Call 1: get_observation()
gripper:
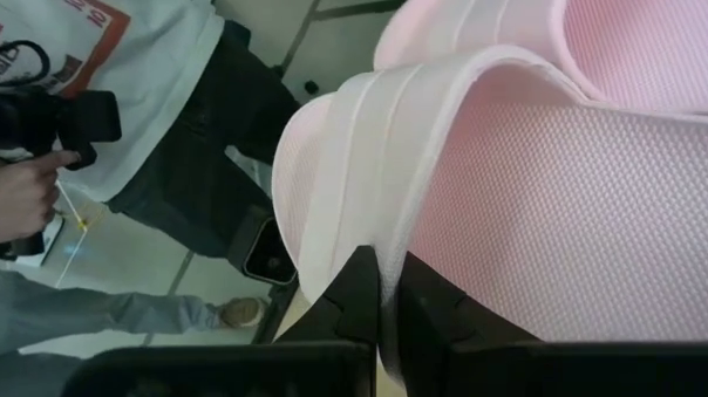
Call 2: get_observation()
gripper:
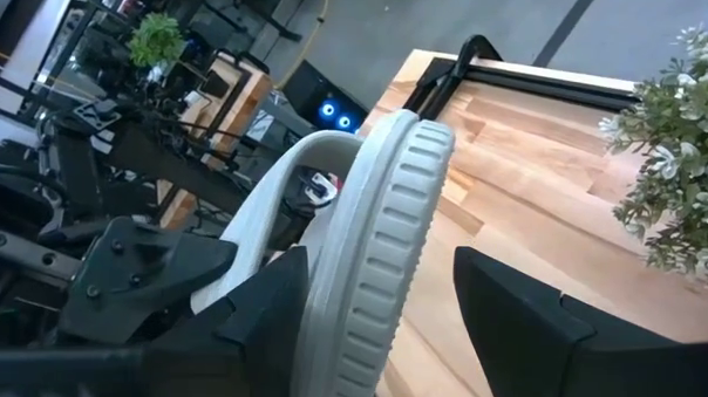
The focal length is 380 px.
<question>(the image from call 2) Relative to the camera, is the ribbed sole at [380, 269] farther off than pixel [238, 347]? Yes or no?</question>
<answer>Yes.</answer>
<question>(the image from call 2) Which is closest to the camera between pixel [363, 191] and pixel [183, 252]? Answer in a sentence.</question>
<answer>Of pixel [363, 191] and pixel [183, 252], the camera is closer to pixel [363, 191].</answer>
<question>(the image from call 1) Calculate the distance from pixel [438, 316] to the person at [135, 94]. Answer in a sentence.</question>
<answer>distance from pixel [438, 316] to the person at [135, 94] is roughly 653 millimetres</answer>
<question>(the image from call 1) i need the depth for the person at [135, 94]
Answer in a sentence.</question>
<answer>The distance from the camera to the person at [135, 94] is 585 millimetres.</answer>
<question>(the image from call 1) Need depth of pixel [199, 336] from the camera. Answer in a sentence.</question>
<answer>As far as I can tell, pixel [199, 336] is 1423 millimetres from the camera.</answer>
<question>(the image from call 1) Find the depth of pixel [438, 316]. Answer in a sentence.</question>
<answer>As far as I can tell, pixel [438, 316] is 67 millimetres from the camera.</answer>
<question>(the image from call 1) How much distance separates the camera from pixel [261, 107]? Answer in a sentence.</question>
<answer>The camera sees pixel [261, 107] at a depth of 706 millimetres.</answer>
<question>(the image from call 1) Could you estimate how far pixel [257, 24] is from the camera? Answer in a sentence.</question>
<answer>The camera is separated from pixel [257, 24] by 2463 millimetres.</answer>
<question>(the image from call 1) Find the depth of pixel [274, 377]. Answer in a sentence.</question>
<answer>The range from the camera to pixel [274, 377] is 35 millimetres.</answer>
